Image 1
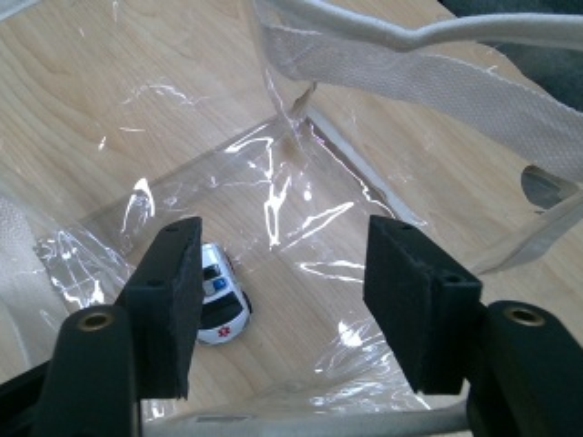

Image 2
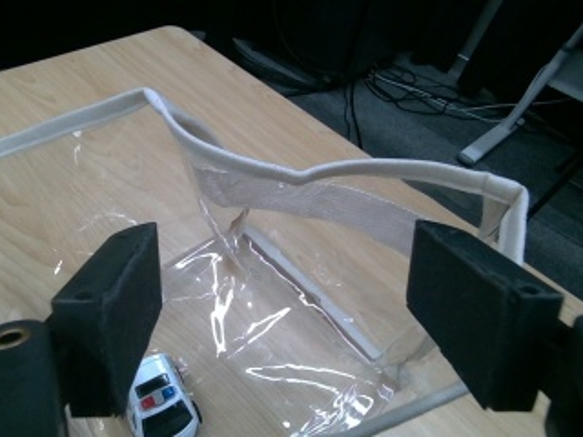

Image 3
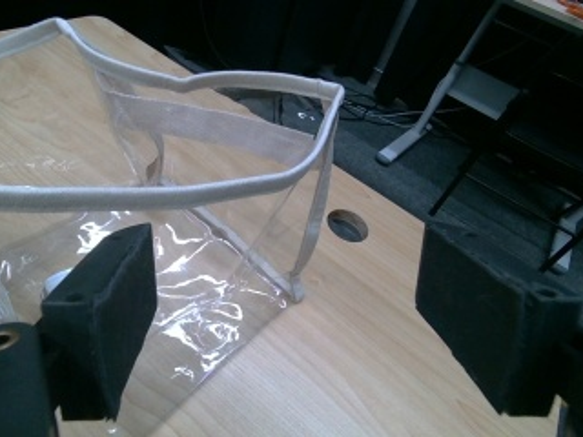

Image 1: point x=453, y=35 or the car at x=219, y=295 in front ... point x=453, y=35
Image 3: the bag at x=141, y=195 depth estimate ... 135 millimetres
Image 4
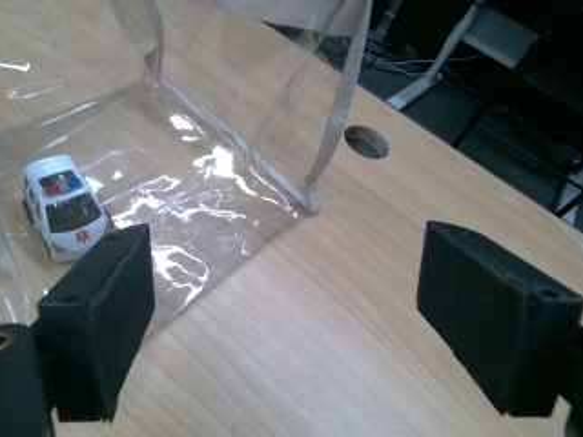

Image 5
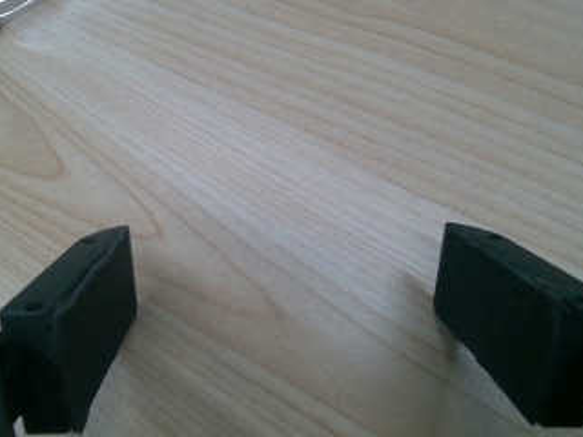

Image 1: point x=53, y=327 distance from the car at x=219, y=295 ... 117 millimetres
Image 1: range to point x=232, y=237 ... 286 millimetres
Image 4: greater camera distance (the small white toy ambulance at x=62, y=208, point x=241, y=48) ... point x=241, y=48
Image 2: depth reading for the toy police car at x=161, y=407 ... 233 millimetres
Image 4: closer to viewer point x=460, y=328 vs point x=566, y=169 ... point x=460, y=328
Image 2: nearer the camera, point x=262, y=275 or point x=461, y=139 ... point x=262, y=275
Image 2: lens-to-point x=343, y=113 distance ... 1742 millimetres
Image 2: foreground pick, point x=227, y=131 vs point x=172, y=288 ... point x=172, y=288
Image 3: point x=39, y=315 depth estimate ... 285 millimetres
